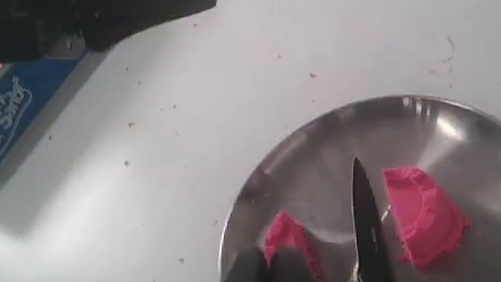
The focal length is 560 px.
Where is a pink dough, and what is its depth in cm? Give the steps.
Location: (431, 223)
Endpoints: (416, 167), (440, 252)
Size in the image = √((440 − 416)² + (252 − 167)²) = 88 px
True size ≈ 6.5 cm
Distance from the camera = focal length × true size / size in the image = 560 × 6.5 / 88 = 41.4 cm
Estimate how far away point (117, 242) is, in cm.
55.7
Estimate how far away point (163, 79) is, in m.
0.713
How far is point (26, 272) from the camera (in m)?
0.585
